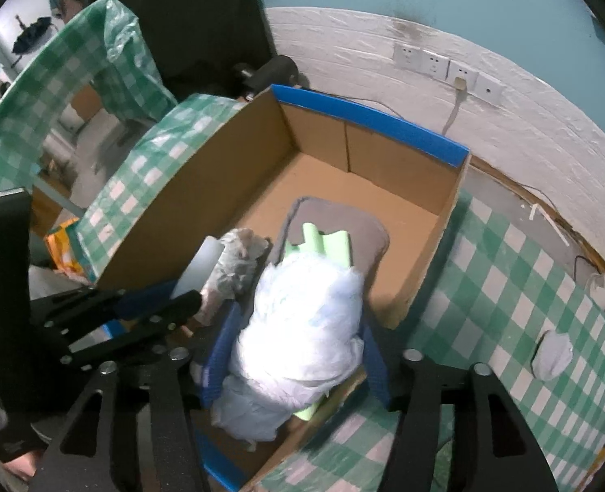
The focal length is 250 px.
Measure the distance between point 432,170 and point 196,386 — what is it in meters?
0.24

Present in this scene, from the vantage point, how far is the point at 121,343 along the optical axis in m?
0.09

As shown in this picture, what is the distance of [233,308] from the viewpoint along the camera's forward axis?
106 millimetres

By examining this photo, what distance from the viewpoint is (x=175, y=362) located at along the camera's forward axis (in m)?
0.07

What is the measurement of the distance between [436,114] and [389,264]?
694 mm

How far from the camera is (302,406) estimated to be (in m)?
0.08

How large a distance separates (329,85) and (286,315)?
0.99m

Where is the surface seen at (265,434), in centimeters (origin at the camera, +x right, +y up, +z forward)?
(-1.5, -8.1, 8.5)

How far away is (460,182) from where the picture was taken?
0.15m

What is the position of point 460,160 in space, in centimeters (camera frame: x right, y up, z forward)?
(13.4, 7.1, 17.2)

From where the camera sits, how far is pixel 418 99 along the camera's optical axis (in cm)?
65.0

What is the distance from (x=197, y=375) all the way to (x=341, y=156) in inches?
11.01

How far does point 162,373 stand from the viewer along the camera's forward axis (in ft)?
0.20

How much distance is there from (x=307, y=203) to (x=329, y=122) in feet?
0.31

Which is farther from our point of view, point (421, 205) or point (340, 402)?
point (421, 205)

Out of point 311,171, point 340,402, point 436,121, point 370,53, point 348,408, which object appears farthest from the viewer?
point 436,121

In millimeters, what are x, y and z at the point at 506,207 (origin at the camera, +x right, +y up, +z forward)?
(680, 124, 621)

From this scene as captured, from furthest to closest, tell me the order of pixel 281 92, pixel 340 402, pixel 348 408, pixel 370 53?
pixel 370 53 → pixel 281 92 → pixel 348 408 → pixel 340 402

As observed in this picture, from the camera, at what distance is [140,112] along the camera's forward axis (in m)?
0.48

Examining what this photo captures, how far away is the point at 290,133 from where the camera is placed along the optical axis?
31.5cm

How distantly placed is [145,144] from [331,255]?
453mm

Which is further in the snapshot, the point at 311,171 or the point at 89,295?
the point at 311,171

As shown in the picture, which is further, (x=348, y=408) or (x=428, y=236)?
(x=428, y=236)
